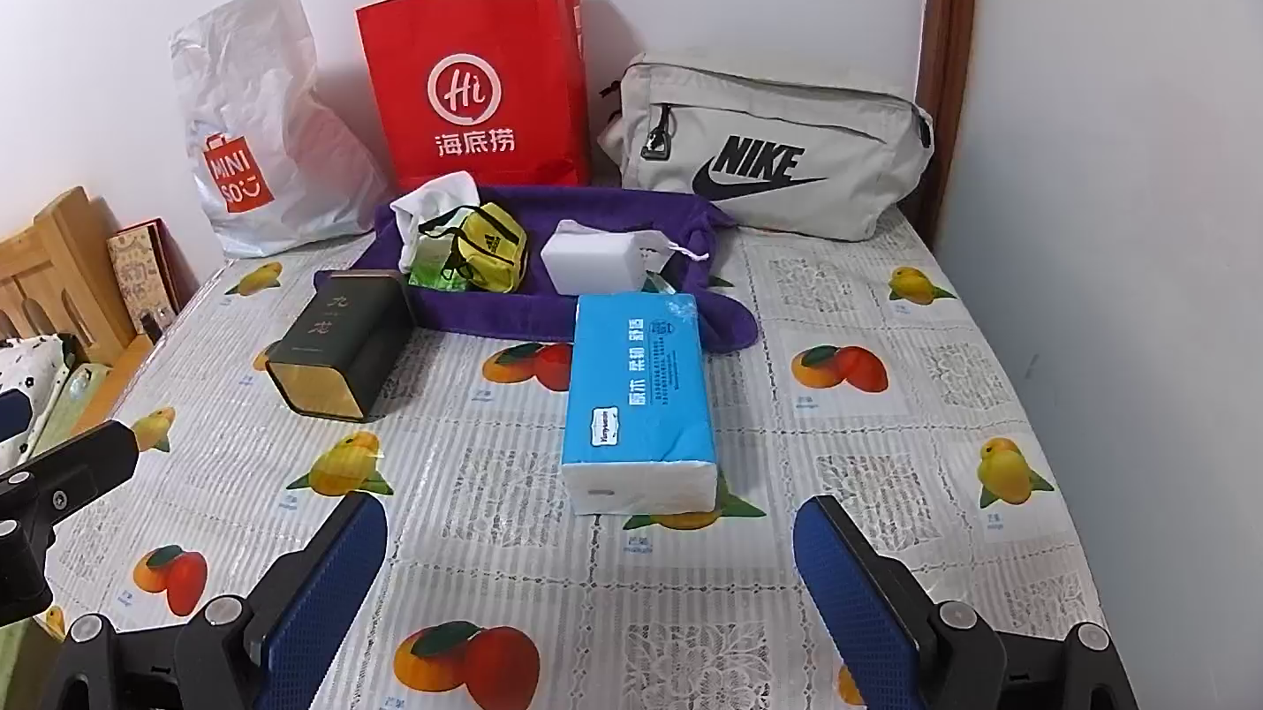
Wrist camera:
The white cloth at (454, 189) is the target; the vertical direction the blue tissue pack needs to travel in the image is up.
toward the blue tissue pack, the camera-relative depth direction for the white cloth at (454, 189): closer
The way the purple towel at (527, 313) must go, vertically in the frame, to land at the blue tissue pack is down.
the depth move for the blue tissue pack to reach the purple towel at (527, 313), relative to the camera, is farther
